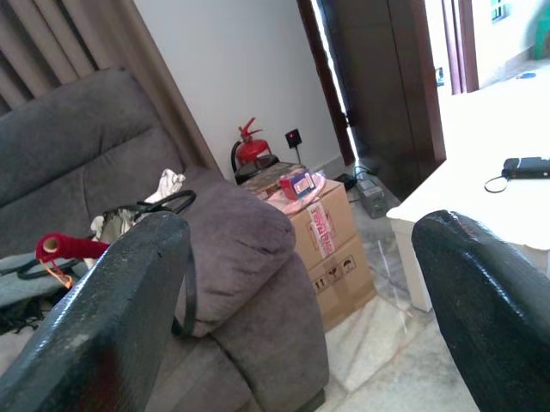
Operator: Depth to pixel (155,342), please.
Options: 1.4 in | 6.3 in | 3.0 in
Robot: 3.0 in
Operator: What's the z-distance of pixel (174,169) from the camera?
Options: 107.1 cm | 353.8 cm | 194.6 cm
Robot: 107.1 cm
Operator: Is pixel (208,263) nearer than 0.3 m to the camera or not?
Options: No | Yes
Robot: No
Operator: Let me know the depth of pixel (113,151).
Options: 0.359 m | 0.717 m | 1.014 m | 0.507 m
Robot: 1.014 m
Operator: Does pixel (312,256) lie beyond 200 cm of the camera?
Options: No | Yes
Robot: No
